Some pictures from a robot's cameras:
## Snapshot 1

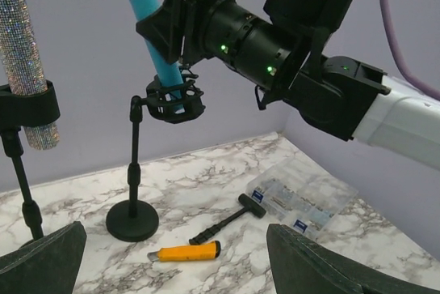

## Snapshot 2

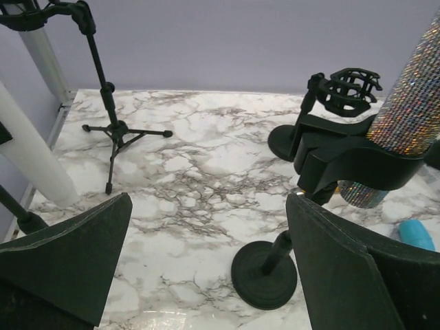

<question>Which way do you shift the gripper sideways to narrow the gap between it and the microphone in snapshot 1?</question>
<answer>left</answer>
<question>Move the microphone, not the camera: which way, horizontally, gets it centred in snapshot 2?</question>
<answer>right</answer>
